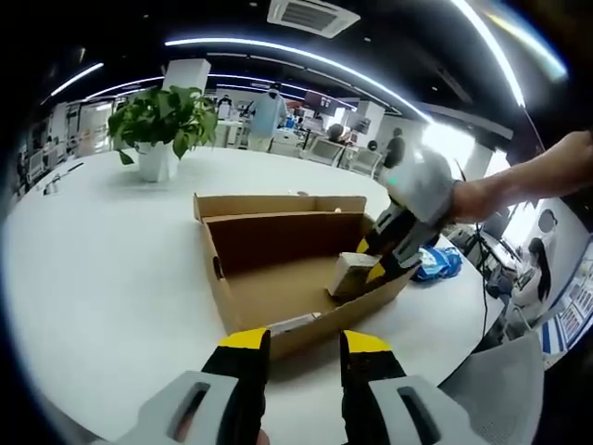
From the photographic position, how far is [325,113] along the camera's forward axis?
264.3 centimetres

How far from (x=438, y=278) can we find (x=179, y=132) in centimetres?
76.3

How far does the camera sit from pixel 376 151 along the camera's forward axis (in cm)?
287.1

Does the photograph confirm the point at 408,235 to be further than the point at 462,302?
No

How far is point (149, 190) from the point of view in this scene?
39.3 centimetres

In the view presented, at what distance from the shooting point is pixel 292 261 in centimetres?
33.0

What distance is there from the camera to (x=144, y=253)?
240 mm

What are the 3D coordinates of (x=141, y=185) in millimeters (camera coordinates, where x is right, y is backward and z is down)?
(-475, -400, -159)

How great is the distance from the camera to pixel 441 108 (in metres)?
2.867

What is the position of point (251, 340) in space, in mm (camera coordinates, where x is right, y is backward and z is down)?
(-25, -80, 46)

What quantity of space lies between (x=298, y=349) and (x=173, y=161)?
1.969 feet

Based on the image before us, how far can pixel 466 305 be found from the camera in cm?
36.2

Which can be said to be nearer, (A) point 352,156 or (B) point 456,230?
(B) point 456,230

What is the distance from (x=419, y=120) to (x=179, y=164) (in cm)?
552.7

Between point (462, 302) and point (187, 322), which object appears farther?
point (462, 302)

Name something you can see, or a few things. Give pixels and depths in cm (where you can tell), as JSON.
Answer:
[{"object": "small white carton", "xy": [352, 273], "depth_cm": 26.3}, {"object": "white table", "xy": [102, 278]}, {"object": "potted plant", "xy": [159, 125], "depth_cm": 31.8}, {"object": "shoe box", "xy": [278, 269], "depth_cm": 30.7}]

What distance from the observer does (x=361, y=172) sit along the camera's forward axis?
3.045 metres

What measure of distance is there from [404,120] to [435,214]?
5702mm
